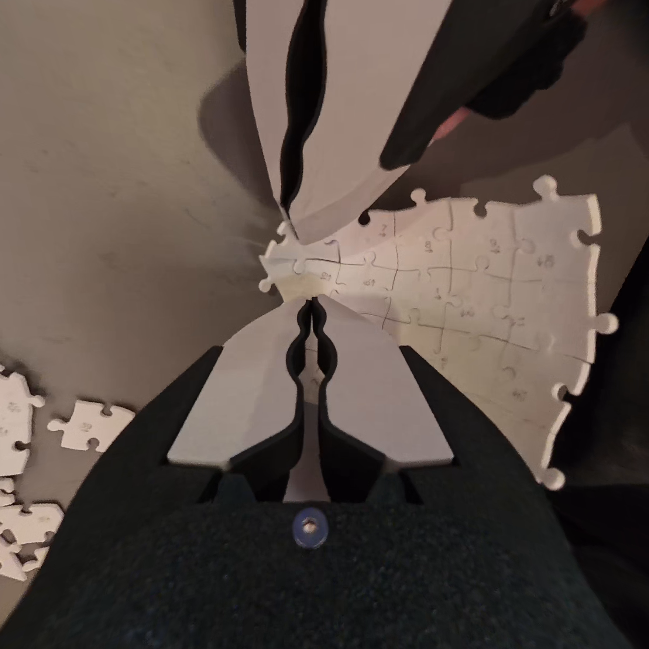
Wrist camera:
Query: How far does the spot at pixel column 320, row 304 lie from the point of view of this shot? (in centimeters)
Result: The camera is 11.6 cm from the spot at pixel column 320, row 304.
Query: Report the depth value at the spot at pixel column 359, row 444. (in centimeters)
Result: Estimated at 6.7 cm.
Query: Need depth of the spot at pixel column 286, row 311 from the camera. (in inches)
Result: That's 4.4 in.
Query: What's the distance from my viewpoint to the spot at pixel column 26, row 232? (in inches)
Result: Looks like 4.6 in.
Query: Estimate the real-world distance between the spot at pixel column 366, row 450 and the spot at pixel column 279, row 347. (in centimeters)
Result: Best guess: 4.3 cm.
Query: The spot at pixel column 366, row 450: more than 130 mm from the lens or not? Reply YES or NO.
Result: NO.
